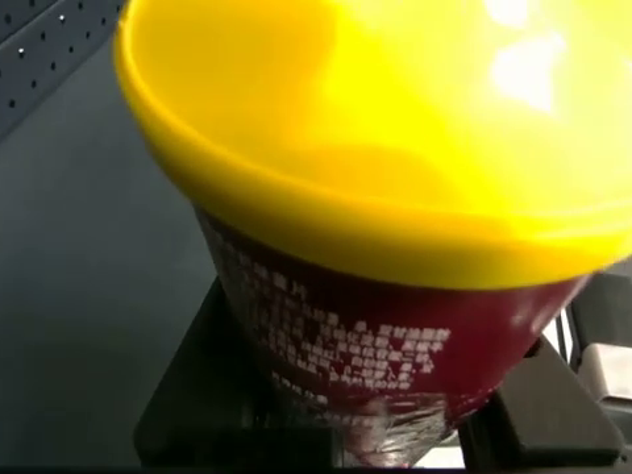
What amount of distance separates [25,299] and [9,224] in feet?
0.19

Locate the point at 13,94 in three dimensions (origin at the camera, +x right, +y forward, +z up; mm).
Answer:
(-219, 315, 104)

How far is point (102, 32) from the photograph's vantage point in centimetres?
39.6

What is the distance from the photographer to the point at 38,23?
0.33m

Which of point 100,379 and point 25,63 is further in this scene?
point 25,63

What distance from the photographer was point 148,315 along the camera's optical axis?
0.788 ft

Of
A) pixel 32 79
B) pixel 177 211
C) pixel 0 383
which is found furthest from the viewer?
pixel 32 79

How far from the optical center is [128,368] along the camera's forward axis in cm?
22.2

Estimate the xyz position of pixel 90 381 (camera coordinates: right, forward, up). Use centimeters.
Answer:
(-11.4, 21.7, -7.3)

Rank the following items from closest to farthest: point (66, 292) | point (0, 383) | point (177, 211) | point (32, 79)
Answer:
point (0, 383) < point (66, 292) < point (177, 211) < point (32, 79)

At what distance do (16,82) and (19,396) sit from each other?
0.758 ft

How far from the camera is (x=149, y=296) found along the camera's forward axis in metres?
0.25

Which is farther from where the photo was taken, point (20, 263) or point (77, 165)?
point (77, 165)

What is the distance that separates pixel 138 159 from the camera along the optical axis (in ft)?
1.01

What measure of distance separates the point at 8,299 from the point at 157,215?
9.3 centimetres

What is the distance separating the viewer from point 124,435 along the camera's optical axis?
205mm

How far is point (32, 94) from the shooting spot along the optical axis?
13.05 inches

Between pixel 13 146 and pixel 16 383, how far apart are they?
17.5 cm

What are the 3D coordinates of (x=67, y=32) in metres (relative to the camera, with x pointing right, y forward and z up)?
(-0.204, 0.358, 0.169)

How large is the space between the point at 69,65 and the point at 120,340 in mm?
262

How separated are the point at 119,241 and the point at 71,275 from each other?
0.106ft

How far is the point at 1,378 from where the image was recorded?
212 mm
